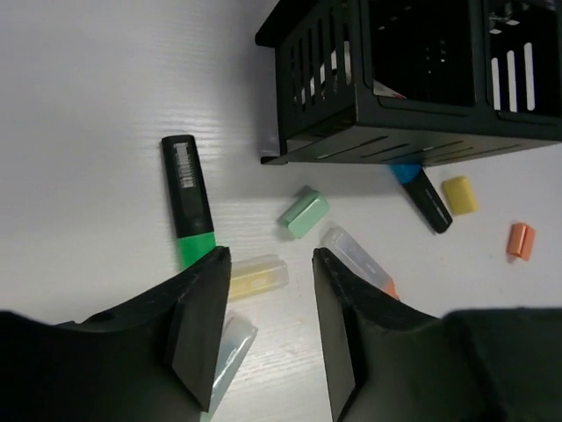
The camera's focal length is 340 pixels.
In photo terms, if a rope tied to the orange cap located at [522, 239] is pulled leftwards, does the orange cap located at [522, 239] move away from the centre or toward the centre?
Answer:
toward the centre
If the gripper pulled the orange cap located at [522, 239] sideways toward itself, which way would the orange cap located at [522, 239] slide, right or left, from the camera's view?
Answer:
left
